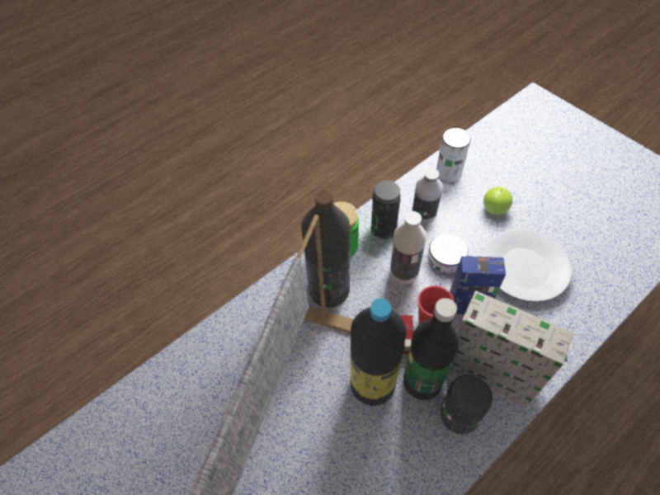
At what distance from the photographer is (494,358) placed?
91.7cm

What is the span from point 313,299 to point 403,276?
0.196 m

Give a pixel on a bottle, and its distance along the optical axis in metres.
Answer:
[376,352], 0.812 metres

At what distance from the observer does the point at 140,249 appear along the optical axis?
206.6cm

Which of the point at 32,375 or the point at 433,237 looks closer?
the point at 433,237

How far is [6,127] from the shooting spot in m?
2.477

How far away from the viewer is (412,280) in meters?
1.149

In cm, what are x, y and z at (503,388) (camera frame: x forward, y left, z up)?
(98.7, -32.0, -26.1)

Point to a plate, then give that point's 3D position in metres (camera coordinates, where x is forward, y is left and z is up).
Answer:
[530, 264], at (1.169, -0.439, -0.037)

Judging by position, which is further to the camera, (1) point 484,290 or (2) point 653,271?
(2) point 653,271

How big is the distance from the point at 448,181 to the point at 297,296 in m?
0.647

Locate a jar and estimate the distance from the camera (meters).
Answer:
(385, 209), 1.125 meters

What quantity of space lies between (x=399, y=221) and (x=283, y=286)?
1.851ft

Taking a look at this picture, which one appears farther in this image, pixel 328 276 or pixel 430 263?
pixel 430 263

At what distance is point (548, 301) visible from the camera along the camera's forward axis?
1121mm

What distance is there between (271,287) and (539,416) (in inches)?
40.54

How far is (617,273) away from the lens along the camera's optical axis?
1.154 metres

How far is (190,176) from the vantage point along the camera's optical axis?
2274 mm

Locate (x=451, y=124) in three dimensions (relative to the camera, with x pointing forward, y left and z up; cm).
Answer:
(240.3, -54.7, 55.1)

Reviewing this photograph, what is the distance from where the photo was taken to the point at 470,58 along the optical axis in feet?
8.738
